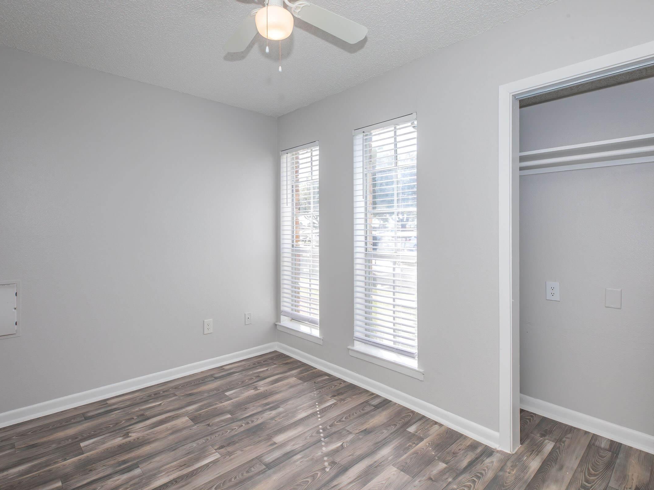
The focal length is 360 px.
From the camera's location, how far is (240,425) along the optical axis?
253 centimetres

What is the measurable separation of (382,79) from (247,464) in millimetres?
2905

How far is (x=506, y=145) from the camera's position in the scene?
221 cm

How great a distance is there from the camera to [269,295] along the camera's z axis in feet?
13.2

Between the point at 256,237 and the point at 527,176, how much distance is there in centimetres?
257

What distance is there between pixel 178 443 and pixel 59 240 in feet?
5.66

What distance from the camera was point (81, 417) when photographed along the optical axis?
2.61m

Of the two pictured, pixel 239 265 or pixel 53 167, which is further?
pixel 239 265

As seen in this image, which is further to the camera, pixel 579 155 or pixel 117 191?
pixel 117 191

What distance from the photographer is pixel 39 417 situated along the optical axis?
260 cm

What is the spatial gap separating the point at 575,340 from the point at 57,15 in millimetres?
3937

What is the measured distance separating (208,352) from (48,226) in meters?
1.73

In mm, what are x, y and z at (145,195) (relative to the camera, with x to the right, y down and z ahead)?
(-1567, -429, 3113)

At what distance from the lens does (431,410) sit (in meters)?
2.66

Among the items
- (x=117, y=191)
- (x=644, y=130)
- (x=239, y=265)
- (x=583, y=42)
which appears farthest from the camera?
(x=239, y=265)

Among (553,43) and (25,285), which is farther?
(25,285)

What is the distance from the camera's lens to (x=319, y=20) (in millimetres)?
1656

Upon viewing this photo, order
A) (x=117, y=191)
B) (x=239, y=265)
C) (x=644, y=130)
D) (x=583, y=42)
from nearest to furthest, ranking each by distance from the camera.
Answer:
(x=583, y=42) → (x=644, y=130) → (x=117, y=191) → (x=239, y=265)

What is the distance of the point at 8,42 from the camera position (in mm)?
2405

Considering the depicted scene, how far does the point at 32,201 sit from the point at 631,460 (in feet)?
13.9

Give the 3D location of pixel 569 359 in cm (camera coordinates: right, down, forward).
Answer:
(173, 81, 261)

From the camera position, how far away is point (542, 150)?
235 cm

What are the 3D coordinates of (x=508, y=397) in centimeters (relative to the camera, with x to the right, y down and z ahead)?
(111, 94, 224)
